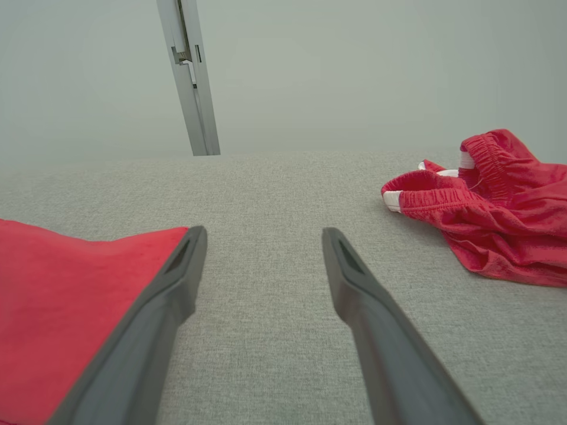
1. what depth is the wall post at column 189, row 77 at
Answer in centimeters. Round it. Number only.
66
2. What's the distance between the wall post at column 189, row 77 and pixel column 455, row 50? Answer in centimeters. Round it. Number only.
59
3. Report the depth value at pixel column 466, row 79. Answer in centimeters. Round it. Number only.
68
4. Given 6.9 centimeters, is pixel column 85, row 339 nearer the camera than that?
No
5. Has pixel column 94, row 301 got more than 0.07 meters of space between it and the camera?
Yes
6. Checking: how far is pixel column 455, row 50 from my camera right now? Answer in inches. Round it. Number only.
26
